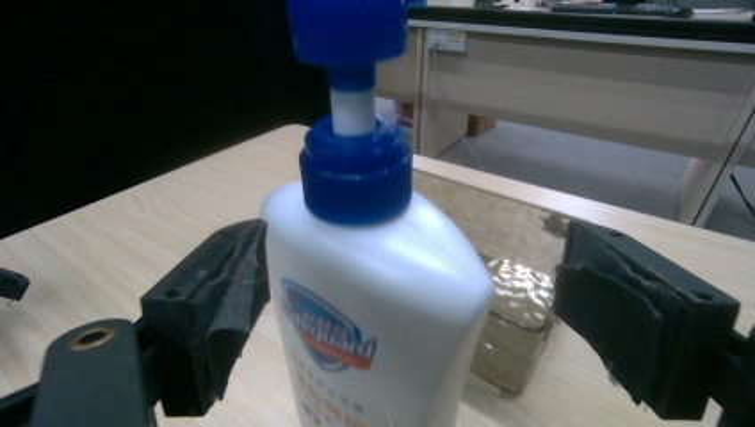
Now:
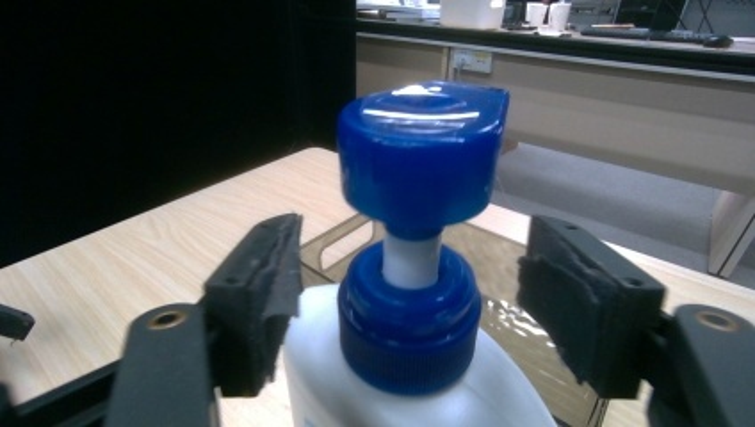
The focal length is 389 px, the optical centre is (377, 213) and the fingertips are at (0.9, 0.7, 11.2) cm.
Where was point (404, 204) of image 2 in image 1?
[337, 46]
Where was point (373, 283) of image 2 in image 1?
[324, 133]
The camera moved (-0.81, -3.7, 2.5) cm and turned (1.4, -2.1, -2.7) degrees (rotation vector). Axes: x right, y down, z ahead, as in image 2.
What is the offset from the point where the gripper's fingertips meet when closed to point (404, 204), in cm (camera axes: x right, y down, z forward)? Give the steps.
Match in image 1: (337, 46)
Lens distortion: small
Corrected for the turn = (337, 46) rotated by (-1.4, 2.1, 2.7) degrees = (359, 56)
Disparity in y = 56 - 204 = -148 px
Pixels from centre = 56 - 213 = -157 px
Depth = (focal length * move down - pixels from centre * move ahead) / disparity = (389 * (-3.7) - (-157) * 2.5) / (-148) = (-1439.3 - (-392.5)) / (-148) = -1046.8 / (-148) = 7.1 cm
Right of the camera = (x - centre x) * depth / focal length = (404 - 377) * 7.1 / 389 = 0.5 cm
Down from the camera = (y - centre y) * depth / focal length = (204 - 213) * 7.1 / 389 = -0.2 cm
From the fingertips = (right, down, depth) - fingertips = (0.5, -0.2, 7.1) - (0.9, 0.7, 11.2) = (-0.4, -0.9, -4.1) cm
Would the fingertips close on that exact spot? no
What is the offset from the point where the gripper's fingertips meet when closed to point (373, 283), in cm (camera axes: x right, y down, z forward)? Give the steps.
Match in image 1: (324, 133)
Lens distortion: small
Corrected for the turn = (324, 133) rotated by (-1.4, 2.1, 2.7) degrees = (342, 141)
Disparity in y = 141 - 283 = -142 px
Pixels from centre = 141 - 213 = -72 px
Depth = (focal length * move down - pixels from centre * move ahead) / disparity = (389 * (-3.7) - (-72) * 2.5) / (-142) = (-1439.3 - (-180)) / (-142) = -1259.3 / (-142) = 8.9 cm
Right of the camera = (x - centre x) * depth / focal length = (373 - 377) * 8.9 / 389 = -0.1 cm
Down from the camera = (y - centre y) * depth / focal length = (283 - 213) * 8.9 / 389 = 1.6 cm
From the fingertips = (right, down, depth) - fingertips = (-0.1, 1.6, 8.9) - (0.9, 0.7, 11.2) = (-1.0, 0.9, -2.3) cm
Would the fingertips close on that exact spot? maybe
